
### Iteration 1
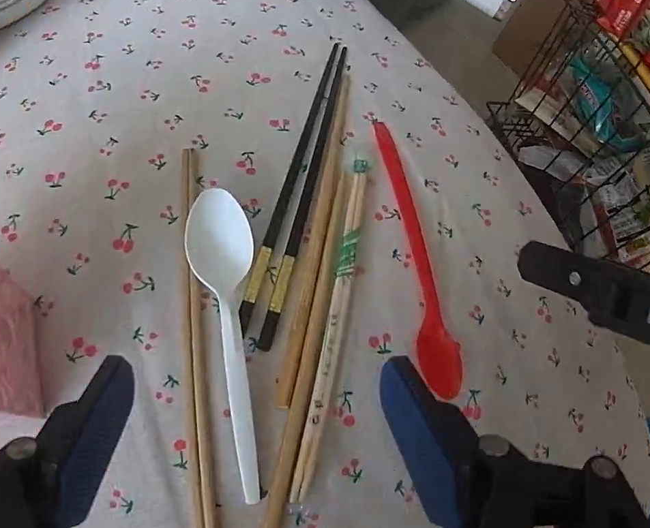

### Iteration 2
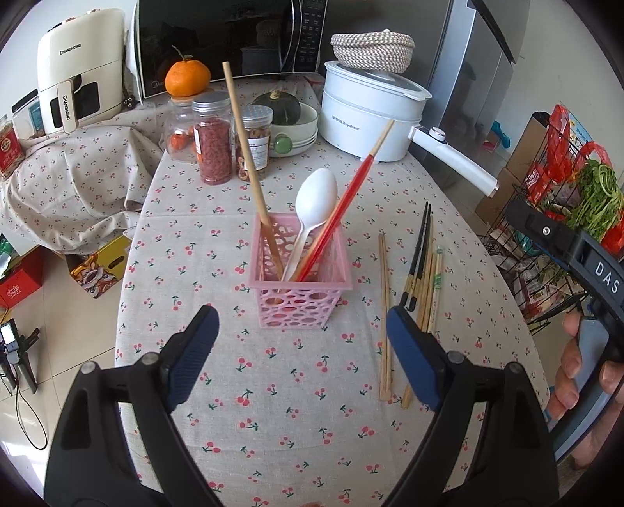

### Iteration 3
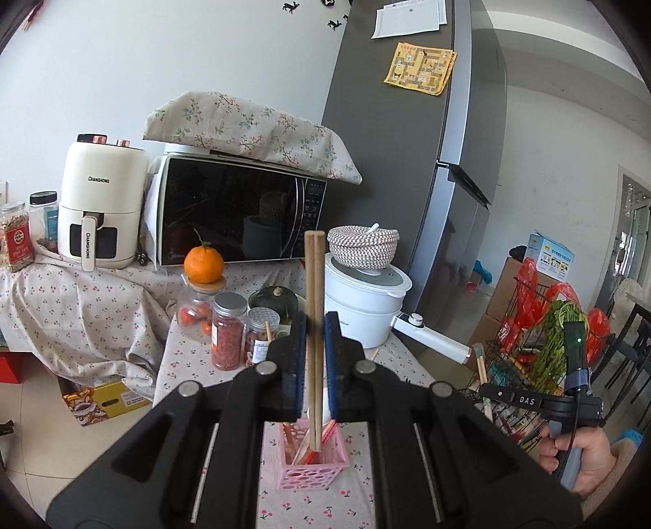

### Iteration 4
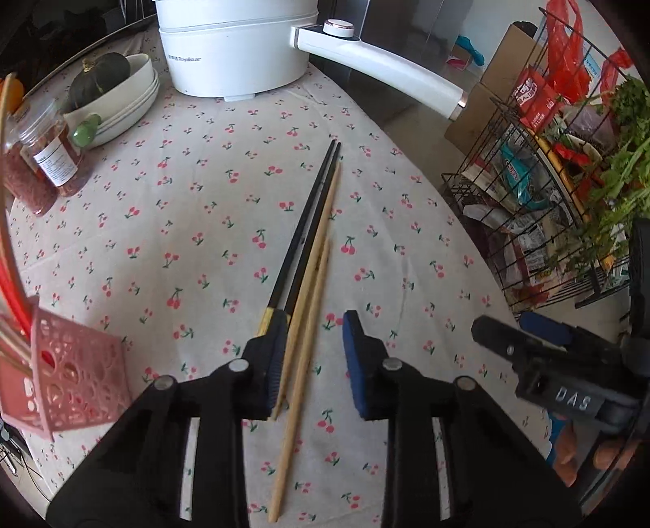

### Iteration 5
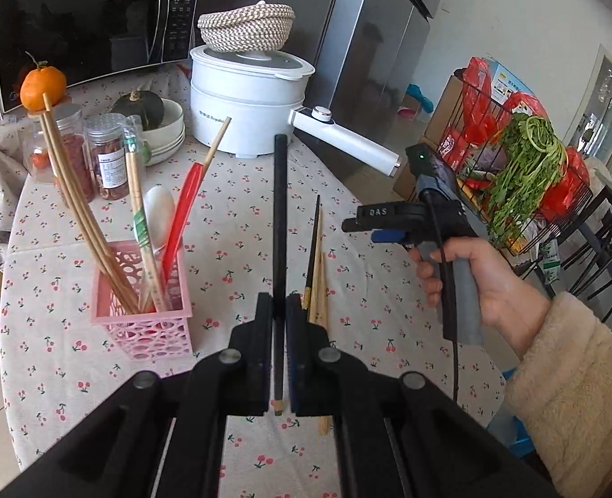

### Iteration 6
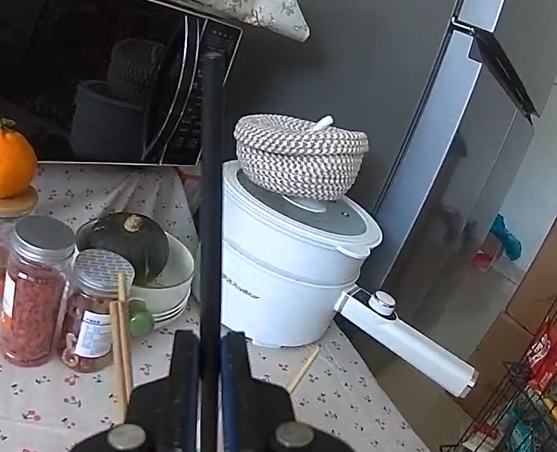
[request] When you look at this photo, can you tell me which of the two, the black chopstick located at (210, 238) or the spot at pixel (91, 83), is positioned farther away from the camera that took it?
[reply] the spot at pixel (91, 83)
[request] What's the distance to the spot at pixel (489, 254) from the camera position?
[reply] 255.4 centimetres
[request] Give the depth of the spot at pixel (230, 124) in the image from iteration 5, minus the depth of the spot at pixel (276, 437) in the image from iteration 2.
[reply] 24.6 centimetres
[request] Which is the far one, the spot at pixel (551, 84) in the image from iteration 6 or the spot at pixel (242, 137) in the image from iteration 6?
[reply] the spot at pixel (551, 84) in the image from iteration 6
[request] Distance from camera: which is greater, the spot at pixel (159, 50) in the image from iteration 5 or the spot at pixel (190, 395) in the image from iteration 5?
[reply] the spot at pixel (159, 50) in the image from iteration 5
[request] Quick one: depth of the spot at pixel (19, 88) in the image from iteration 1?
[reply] 22.6 centimetres
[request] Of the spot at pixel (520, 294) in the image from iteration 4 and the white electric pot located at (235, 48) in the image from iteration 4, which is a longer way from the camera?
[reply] the spot at pixel (520, 294) in the image from iteration 4
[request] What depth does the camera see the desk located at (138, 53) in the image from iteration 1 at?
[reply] 26.3 centimetres
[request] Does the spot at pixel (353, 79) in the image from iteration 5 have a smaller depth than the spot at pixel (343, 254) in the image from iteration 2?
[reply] no
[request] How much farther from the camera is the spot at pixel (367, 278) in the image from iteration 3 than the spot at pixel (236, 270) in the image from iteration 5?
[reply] 23.2 centimetres
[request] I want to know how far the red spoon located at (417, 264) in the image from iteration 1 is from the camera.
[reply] 23.9 centimetres
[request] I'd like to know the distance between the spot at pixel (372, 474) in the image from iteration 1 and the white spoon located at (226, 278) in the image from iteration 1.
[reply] 12.6 centimetres
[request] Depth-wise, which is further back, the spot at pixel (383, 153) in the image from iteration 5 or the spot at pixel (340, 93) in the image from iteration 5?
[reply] the spot at pixel (340, 93) in the image from iteration 5
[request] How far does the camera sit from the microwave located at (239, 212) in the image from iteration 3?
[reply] 57.4 centimetres
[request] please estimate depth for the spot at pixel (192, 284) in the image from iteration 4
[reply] 18.1 centimetres
